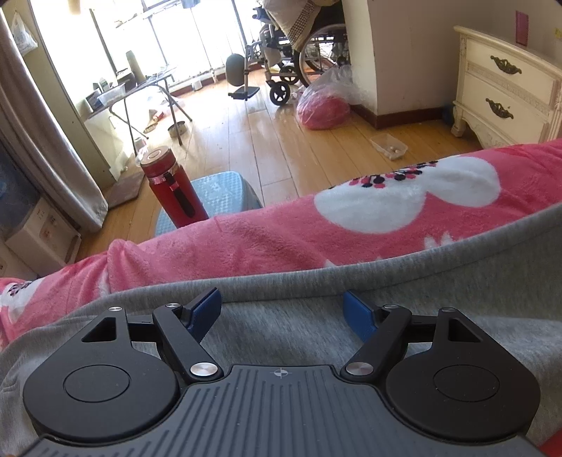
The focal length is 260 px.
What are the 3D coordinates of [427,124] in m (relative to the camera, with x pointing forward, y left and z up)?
(1.109, -0.735, 0.540)

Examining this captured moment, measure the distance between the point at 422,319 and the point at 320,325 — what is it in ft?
0.23

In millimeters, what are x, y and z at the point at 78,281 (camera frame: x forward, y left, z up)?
(211, 214, -52)

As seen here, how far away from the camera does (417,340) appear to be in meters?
0.09

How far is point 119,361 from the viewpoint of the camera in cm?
5.6

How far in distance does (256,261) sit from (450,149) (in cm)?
114.9

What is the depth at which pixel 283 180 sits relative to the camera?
103.9cm

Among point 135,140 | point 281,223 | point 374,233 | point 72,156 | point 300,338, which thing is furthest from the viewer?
point 135,140

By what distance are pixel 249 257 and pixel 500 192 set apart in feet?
0.78

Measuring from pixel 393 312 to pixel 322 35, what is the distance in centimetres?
152.0

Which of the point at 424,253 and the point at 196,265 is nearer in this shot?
the point at 424,253

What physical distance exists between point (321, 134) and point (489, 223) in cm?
113.6

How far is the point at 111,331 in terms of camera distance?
7.8 cm

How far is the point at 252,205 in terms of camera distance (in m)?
0.65

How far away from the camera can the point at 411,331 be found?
0.284 feet

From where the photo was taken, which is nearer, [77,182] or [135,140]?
[77,182]

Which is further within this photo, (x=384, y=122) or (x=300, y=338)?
(x=384, y=122)

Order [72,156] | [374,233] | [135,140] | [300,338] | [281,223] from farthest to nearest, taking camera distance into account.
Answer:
[135,140]
[72,156]
[281,223]
[374,233]
[300,338]

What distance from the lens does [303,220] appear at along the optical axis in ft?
0.70

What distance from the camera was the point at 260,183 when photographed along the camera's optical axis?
105.8 centimetres

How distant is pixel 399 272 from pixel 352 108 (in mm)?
1373

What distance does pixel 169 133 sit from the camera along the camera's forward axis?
1.59m

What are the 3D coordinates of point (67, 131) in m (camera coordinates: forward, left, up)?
(1.021, 1.201, 0.558)
